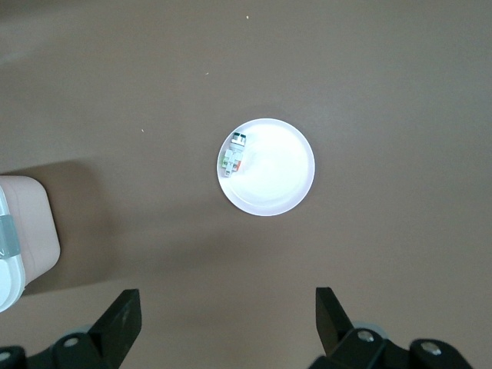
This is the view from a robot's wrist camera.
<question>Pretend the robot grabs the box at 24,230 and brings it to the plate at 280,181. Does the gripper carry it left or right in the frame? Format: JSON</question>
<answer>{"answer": "right"}</answer>
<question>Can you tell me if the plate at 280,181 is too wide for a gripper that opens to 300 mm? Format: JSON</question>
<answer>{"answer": false}</answer>
